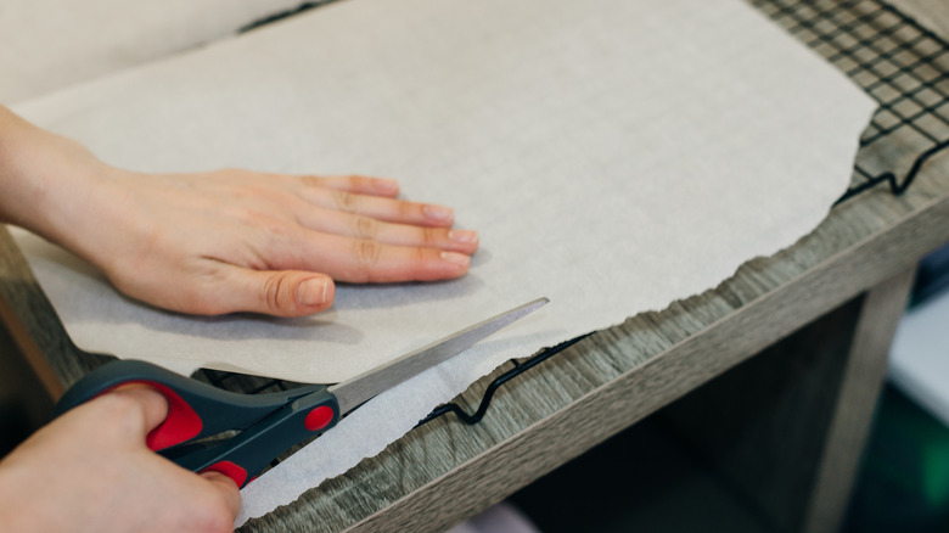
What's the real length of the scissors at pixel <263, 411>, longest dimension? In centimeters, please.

My estimate is 19.4 centimetres.

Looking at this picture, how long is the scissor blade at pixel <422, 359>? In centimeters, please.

9.5 centimetres.

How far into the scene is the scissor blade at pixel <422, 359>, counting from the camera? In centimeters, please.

51.2 centimetres, roughly.

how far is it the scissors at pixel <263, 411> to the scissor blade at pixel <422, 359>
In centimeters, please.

Roughly 6.9 centimetres in a straight line.

